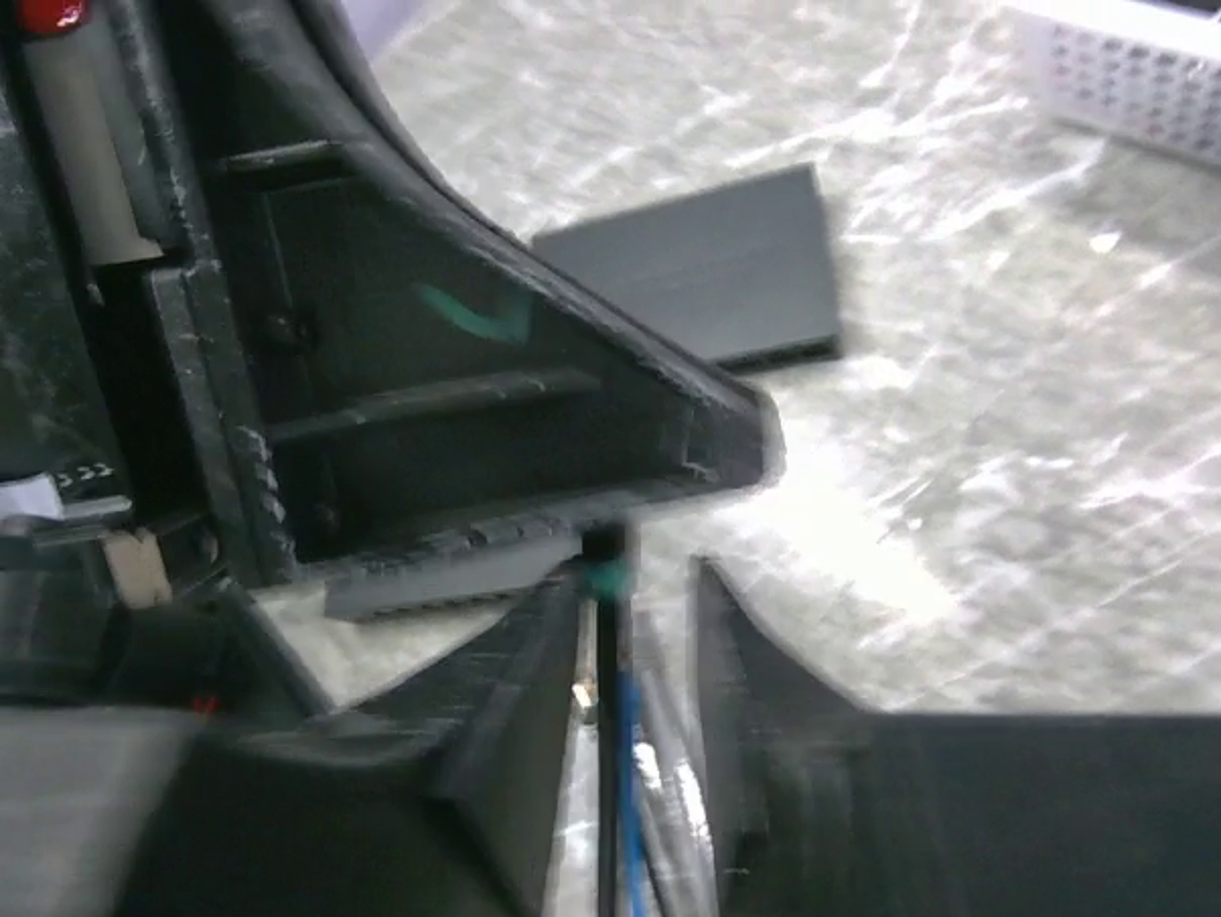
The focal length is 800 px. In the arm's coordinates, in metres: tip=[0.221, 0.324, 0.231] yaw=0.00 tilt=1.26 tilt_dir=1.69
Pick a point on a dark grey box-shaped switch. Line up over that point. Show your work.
Dark grey box-shaped switch: at (723, 268)
Where the gripper would land: (635, 581)
Offset right in the image ~ -0.035 m, ignoring height (the point only appears right of the landing spot because of the viewpoint)
Offset up in the image ~ 0.205 m
Image right, in the arm's axes = (cos(yaw), sin(yaw)) = (cos(0.00), sin(0.00)) = (1.000, 0.000)
Image up, in the arm's axes = (-sin(yaw), cos(yaw)) = (0.000, 1.000)
Move = offset right * image right + offset up * image up = -0.035 * (1.000, 0.000) + 0.205 * (0.000, 1.000) = (-0.035, 0.205) m
New position = tip + move = (0.221, 0.324) + (-0.035, 0.205) = (0.186, 0.529) m
Length of the move = sqrt((-0.035)**2 + 0.205**2) = 0.208 m
Already lined up (within 0.02 m)? 0.208 >= 0.02, so no
